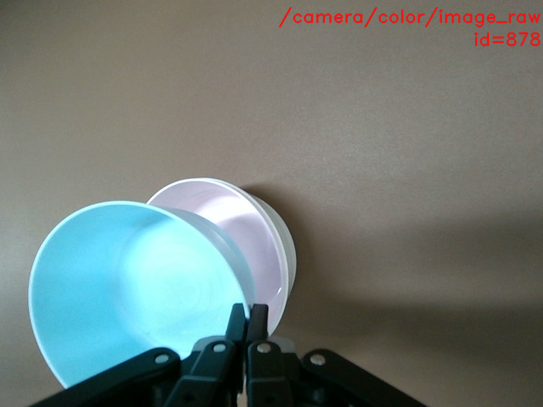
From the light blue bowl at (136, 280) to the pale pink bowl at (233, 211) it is 0.086 m.
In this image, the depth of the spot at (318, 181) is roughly 0.232 m.
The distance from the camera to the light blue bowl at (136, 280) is 0.198 m.
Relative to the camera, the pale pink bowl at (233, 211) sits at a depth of 0.252 m.
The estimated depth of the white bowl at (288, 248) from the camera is 0.227 m.
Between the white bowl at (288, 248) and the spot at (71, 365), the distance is 0.139 m.
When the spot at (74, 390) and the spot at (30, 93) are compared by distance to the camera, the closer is the spot at (74, 390).
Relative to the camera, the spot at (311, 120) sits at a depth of 0.233 m.
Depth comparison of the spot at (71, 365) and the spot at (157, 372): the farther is the spot at (71, 365).
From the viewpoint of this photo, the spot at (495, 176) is 0.188 m away.
